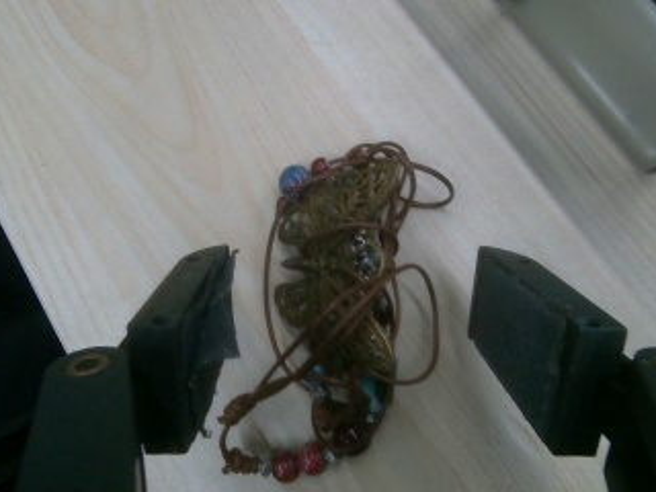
[request] Are the camera and point <382, 183> more than 20 cm apart? Reply YES or NO.
[reply] NO
[request] From where this photo was taken, how far away is the table at pixel <103, 134> in cm? Roughly is fine. Tell me briefly.
[reply] 14 cm.
[request] Need depth of point <552, 115> from the camera. Measure in cm. Roughly is fine. Answer in a sentence.
[reply] It's roughly 13 cm from the lens.
[request] Which one is closer to the lens, point <572, 326> or point <351, 460>, in this image? Answer in a sentence.
[reply] Point <572, 326> is closer.
[request] Tell me the distance from the camera to point <121, 126>. Measure in cm. Roughly is fine. Answer in a sentence.
[reply] That's 14 cm.
[request] Depth reading at point <298, 326> in cm? Roughly is fine. Tell me briefly.
[reply] Around 11 cm.
[request] For this image, is point <148, 351> less than 10 cm away from the camera? Reply YES or NO.
[reply] YES
